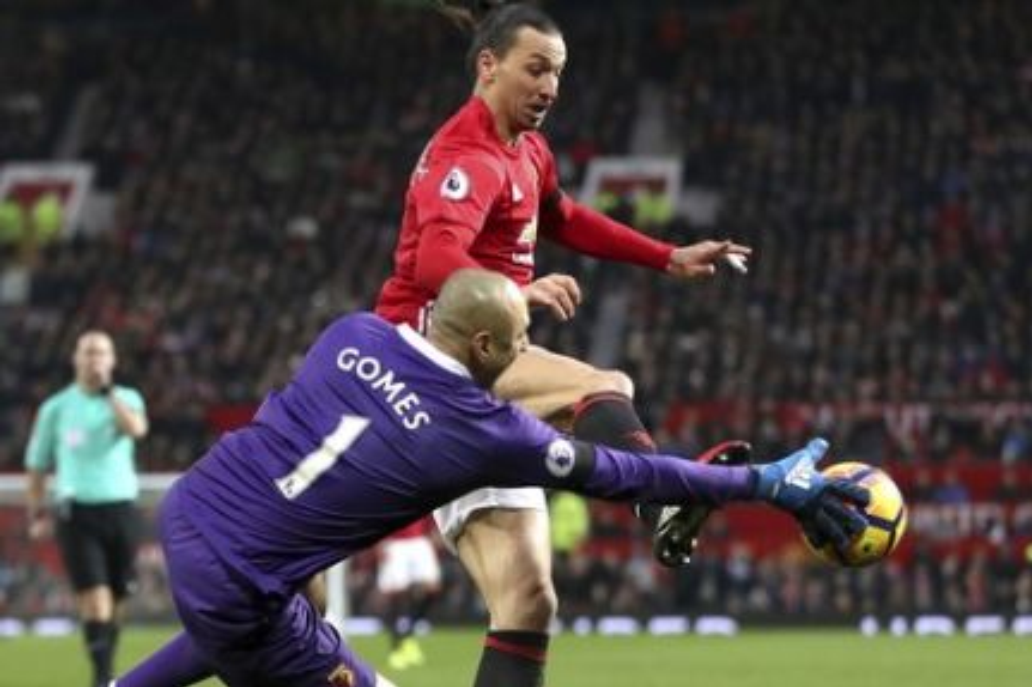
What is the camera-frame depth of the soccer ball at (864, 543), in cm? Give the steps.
Edge pixels: (856, 461), (856, 567)
Physical size across the view ≈ 29.5 cm
Size in the image = 567 - 461 = 106 px
Focal length ≈ 4460 px
Distance = focal length * physical size / size in the image = 4460 * 29.5 / 106 = 1241.2 cm
